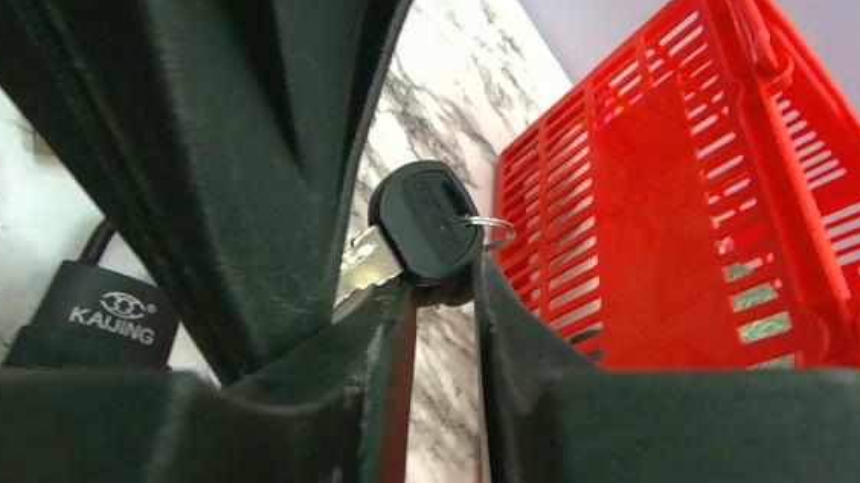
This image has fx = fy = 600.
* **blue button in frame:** False.
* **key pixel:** (420, 221)
